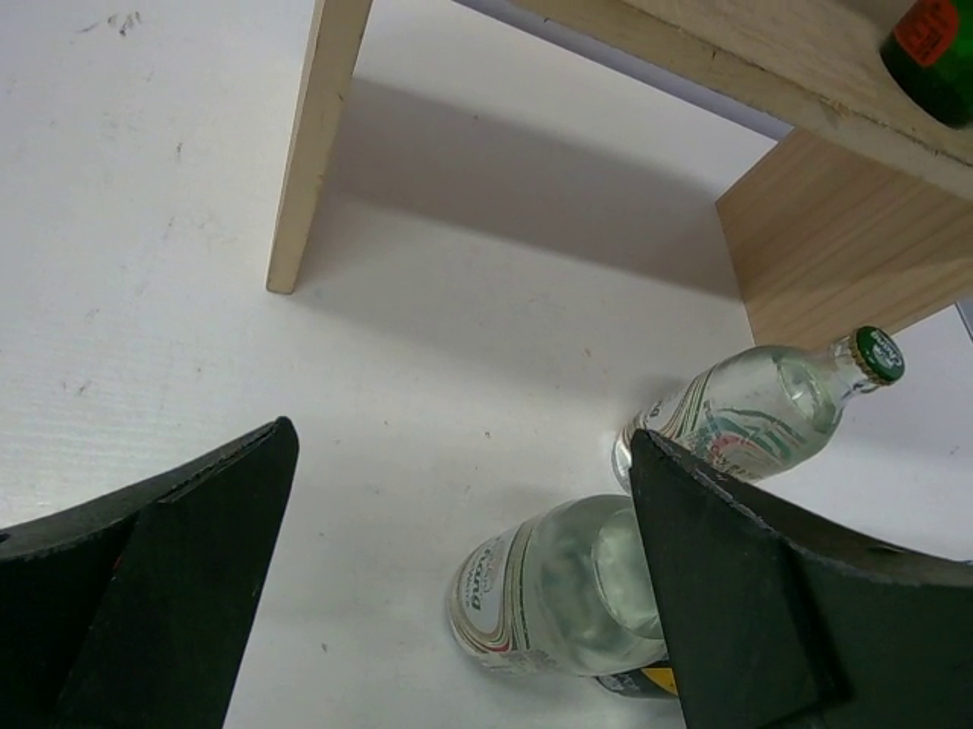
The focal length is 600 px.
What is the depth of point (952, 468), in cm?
53.1
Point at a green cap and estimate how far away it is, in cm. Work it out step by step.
Location: (879, 357)
Edges: (857, 328), (896, 380)
Size in pixels = √((896 - 857)² + (380 - 328)²) = 65 px
Real size ≈ 2.6 cm
Depth = focal length · real size / size in pixels = 600 · 2.6 / 65 = 24.0 cm
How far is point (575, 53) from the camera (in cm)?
57.8
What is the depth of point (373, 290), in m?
0.363
